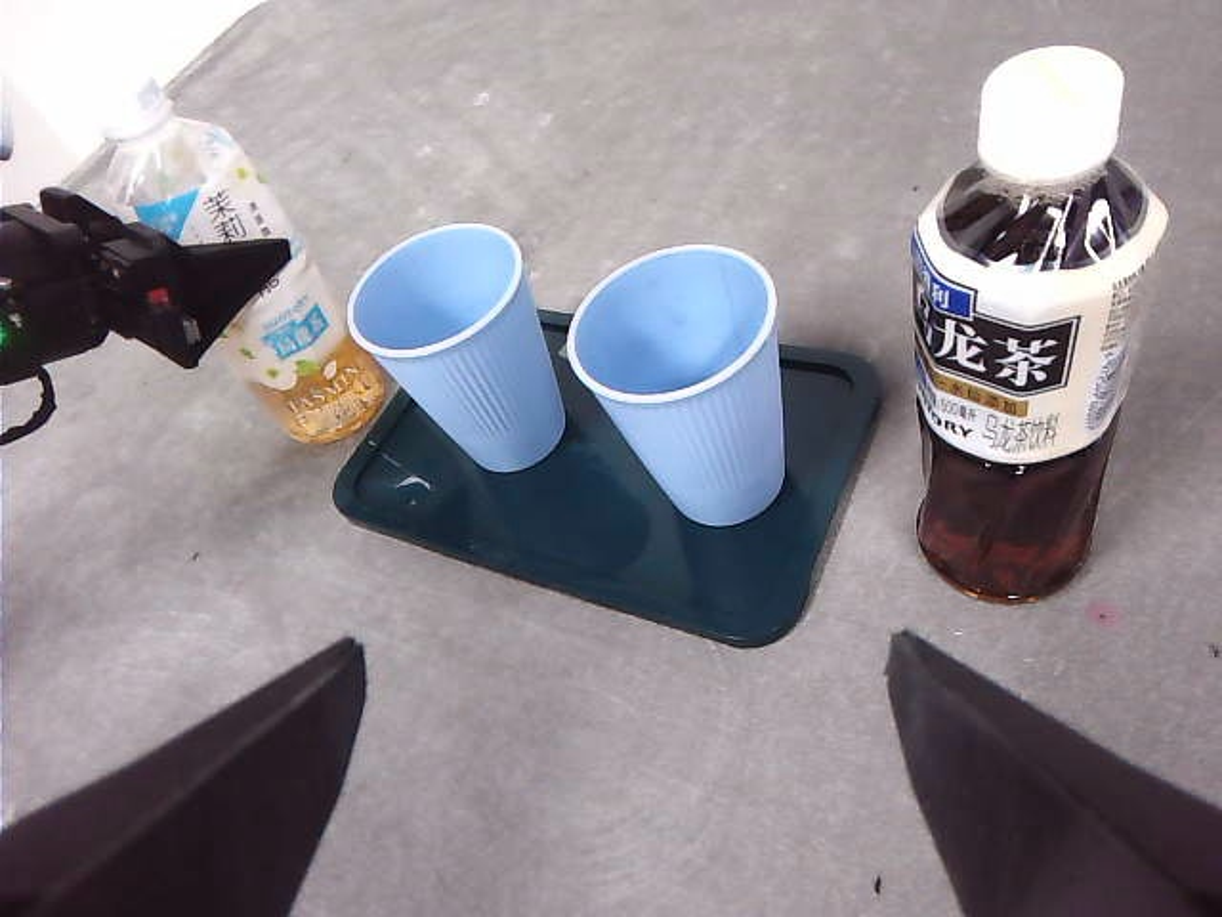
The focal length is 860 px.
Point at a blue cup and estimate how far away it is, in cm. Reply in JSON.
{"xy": [443, 314], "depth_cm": 42.4}
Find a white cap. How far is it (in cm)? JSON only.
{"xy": [1051, 104], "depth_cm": 20.0}
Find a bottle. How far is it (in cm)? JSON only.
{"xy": [1033, 247], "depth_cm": 21.3}
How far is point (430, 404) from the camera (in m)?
0.394
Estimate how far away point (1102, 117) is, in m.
0.198
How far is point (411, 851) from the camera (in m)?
0.347
